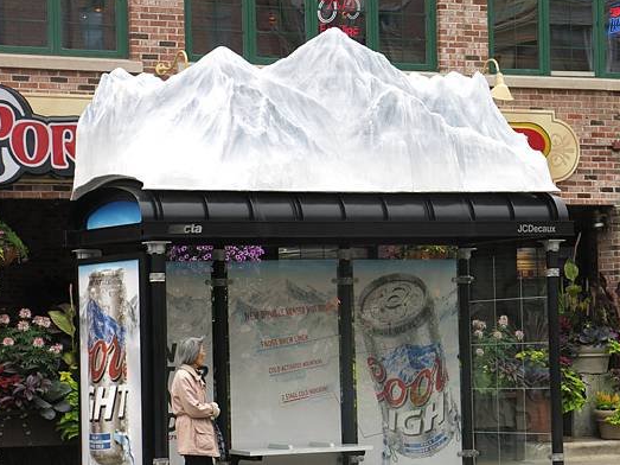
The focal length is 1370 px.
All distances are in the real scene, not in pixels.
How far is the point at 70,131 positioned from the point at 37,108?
0.56 meters

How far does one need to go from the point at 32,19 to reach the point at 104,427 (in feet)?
20.2

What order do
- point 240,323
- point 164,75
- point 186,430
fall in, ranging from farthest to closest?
point 164,75 → point 240,323 → point 186,430

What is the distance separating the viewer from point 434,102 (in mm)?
12280

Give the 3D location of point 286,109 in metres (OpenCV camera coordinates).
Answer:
(-0.20, -1.04, 11.63)

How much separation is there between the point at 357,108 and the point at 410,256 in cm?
430

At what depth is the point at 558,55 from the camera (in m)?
18.1

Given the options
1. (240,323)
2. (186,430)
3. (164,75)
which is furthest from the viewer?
(164,75)

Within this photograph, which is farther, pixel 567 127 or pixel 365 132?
pixel 567 127

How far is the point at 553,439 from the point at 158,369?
3776 millimetres

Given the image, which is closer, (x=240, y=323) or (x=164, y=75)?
(x=240, y=323)

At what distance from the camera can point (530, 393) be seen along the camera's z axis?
13.0 m

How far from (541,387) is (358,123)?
3125 millimetres

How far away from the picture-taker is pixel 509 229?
11.7m

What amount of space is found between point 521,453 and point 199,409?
4060mm

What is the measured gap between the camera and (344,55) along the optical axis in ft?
39.4

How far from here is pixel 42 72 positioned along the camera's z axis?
15.6 meters

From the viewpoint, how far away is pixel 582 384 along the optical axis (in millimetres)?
16665

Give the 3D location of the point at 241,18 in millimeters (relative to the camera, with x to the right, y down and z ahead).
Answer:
(-835, -2599, 16680)

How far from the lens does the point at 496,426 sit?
13.2 meters

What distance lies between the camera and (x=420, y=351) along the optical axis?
42.6ft

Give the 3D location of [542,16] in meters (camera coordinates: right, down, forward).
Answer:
(3.06, -2.85, 18.02)
